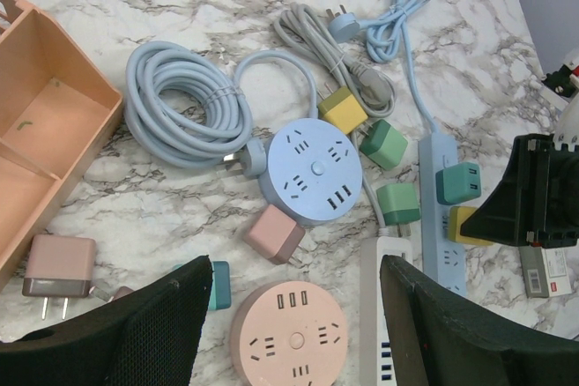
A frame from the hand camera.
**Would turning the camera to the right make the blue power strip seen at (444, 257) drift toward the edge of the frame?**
No.

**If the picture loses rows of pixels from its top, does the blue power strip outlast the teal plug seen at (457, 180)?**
Yes.

